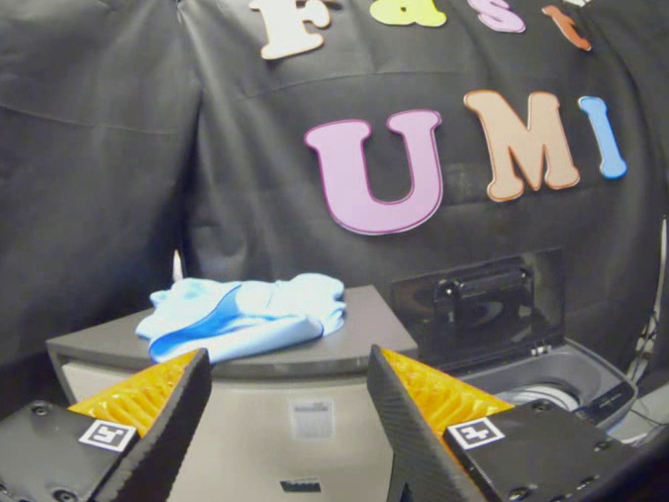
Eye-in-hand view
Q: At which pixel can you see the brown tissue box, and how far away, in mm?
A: I don't see a brown tissue box.
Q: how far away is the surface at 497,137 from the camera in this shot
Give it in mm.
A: 656 millimeters.
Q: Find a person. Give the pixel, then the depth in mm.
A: The camera can't see the person from here.
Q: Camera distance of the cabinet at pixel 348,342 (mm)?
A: Around 250 millimeters.
